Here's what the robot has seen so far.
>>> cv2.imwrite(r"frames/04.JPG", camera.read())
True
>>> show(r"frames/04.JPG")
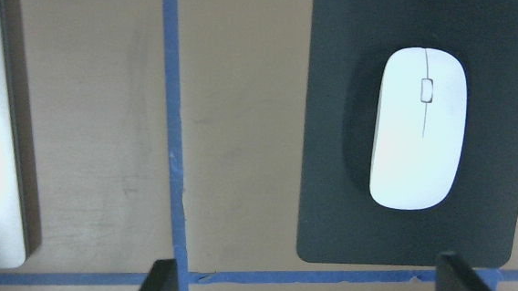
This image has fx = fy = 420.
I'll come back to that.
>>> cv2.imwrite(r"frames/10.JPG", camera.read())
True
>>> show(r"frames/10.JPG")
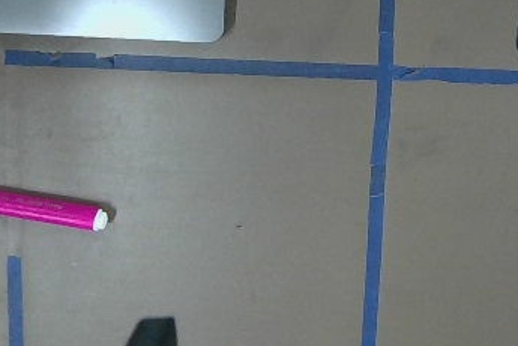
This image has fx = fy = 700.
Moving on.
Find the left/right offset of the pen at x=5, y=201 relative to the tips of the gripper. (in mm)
left: 232 millimeters
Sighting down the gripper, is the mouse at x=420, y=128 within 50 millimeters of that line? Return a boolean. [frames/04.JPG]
false
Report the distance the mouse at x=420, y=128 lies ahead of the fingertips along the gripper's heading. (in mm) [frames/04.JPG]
about 119 millimeters
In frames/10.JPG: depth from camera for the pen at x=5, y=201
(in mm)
about 467 millimeters
